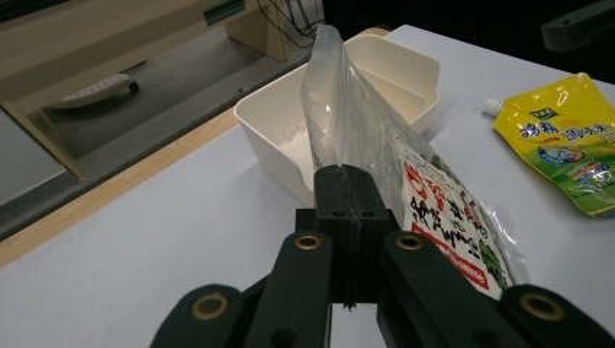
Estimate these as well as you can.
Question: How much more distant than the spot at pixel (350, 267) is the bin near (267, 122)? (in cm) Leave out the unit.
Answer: 31.8

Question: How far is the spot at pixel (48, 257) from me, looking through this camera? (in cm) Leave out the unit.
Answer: 35.8

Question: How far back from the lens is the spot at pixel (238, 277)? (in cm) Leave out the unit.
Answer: 31.8

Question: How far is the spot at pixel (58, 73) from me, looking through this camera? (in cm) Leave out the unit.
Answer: 110.9

